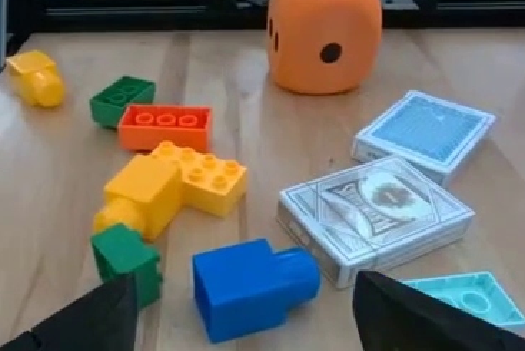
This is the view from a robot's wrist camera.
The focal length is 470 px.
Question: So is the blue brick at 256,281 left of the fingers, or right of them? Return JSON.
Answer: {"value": "right"}

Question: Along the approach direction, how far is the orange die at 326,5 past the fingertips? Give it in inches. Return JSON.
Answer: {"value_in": 11}

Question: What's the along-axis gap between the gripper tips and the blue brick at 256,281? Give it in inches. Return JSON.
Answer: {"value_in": 4}

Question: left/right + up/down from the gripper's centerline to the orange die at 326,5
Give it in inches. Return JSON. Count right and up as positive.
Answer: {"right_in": 3, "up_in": 3}

